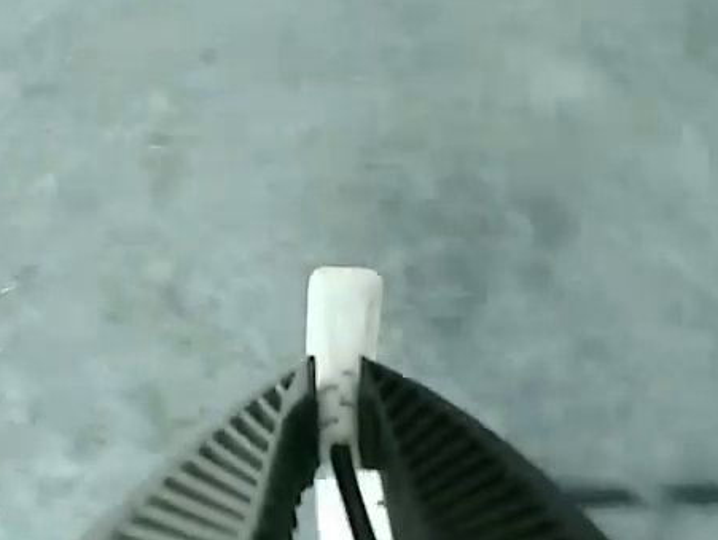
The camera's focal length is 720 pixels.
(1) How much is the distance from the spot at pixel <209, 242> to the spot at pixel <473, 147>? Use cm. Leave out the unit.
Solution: 9.0
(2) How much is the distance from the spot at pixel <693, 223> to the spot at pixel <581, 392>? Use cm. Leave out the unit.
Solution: 5.9
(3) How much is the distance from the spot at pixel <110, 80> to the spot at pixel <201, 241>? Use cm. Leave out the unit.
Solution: 6.4
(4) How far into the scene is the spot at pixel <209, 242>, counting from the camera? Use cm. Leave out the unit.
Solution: 23.7
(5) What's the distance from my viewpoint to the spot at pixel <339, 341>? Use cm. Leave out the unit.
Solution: 13.4
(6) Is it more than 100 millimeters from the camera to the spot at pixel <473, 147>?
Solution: Yes.
